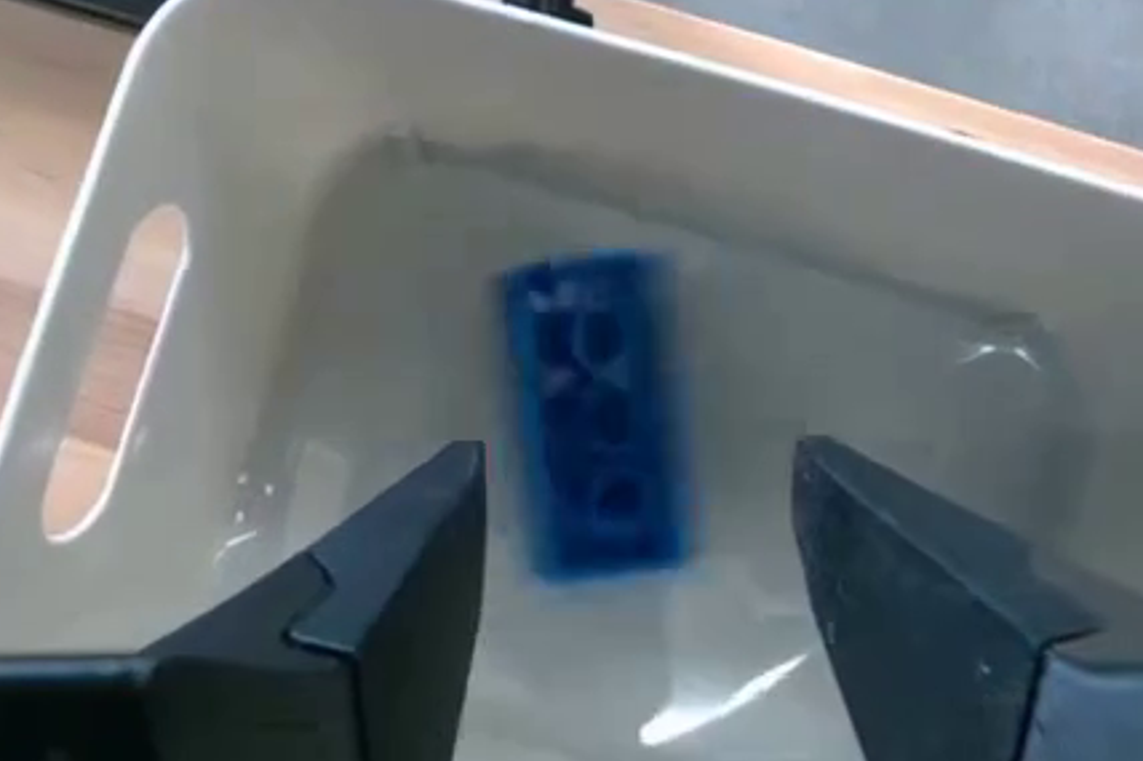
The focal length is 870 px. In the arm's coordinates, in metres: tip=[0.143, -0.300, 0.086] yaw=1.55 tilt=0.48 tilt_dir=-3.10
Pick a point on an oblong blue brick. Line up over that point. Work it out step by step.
Oblong blue brick: at (594, 409)
Where the gripper would land: (626, 456)
Offset right in the image ≈ -0.007 m
Offset up in the image ≈ 0.011 m
Image right, in the arm's axes = (cos(yaw), sin(yaw)) = (cos(1.55), sin(1.55)) = (0.021, 1.000)
Image up, in the arm's axes = (-sin(yaw), cos(yaw)) = (-1.000, 0.021)
Move = offset right × image right + offset up × image up = -0.007 × (0.021, 1.000) + 0.011 × (-1.000, 0.021) = (-0.011, -0.007) m
Goal = tip + move = (0.143, -0.300) + (-0.011, -0.007) = (0.132, -0.307) m
Distance to move = √((-0.011)² + (-0.007)²) = 0.013 m
Lined up to begin with (within 0.02 m)? 0.013 < 0.02, so yes
